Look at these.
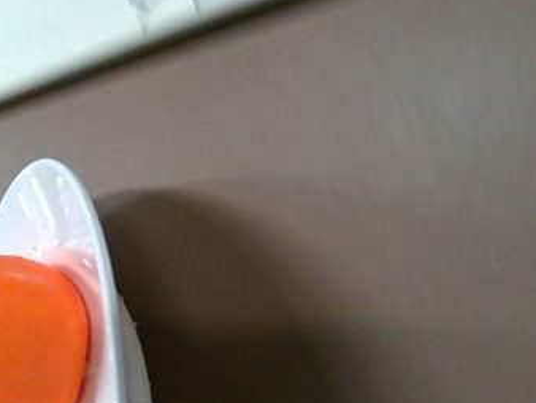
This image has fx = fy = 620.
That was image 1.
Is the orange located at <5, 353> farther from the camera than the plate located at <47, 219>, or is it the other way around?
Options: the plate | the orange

the plate

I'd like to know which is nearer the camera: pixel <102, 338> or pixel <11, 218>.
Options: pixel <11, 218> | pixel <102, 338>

pixel <102, 338>

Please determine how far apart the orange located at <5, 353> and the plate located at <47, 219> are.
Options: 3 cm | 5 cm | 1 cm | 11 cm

5 cm

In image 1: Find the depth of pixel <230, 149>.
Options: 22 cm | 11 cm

22 cm

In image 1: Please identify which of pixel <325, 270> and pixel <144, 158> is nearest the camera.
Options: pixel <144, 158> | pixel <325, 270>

pixel <325, 270>

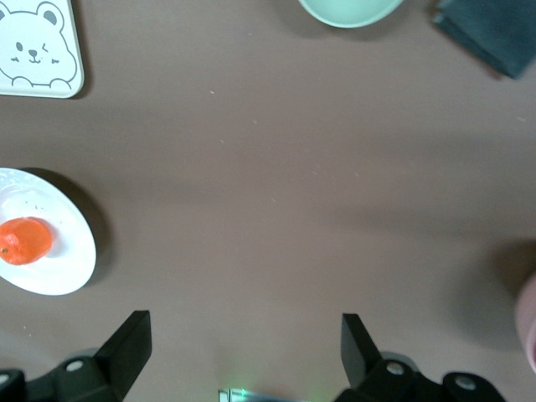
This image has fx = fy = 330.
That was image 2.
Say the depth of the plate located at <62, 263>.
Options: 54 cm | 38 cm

54 cm

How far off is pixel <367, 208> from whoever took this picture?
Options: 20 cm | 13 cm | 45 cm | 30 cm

45 cm

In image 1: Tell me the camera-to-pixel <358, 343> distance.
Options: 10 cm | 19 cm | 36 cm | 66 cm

19 cm

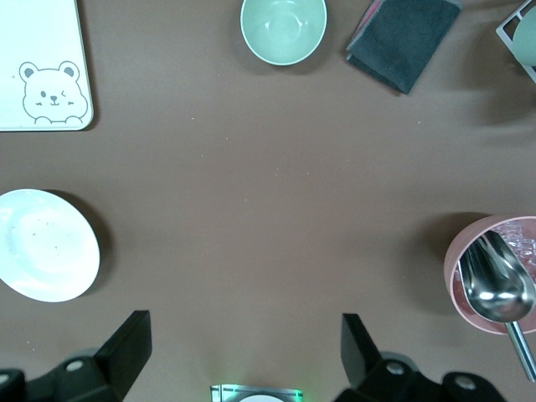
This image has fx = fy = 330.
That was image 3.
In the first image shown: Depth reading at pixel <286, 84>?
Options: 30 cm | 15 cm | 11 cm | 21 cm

21 cm

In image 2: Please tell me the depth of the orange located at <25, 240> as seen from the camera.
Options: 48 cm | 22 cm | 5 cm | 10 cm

48 cm

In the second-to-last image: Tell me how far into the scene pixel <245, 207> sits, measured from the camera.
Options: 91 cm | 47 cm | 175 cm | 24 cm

47 cm

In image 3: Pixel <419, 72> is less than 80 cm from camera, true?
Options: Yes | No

Yes

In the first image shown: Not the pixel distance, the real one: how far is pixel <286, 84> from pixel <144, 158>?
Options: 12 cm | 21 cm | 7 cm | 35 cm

7 cm

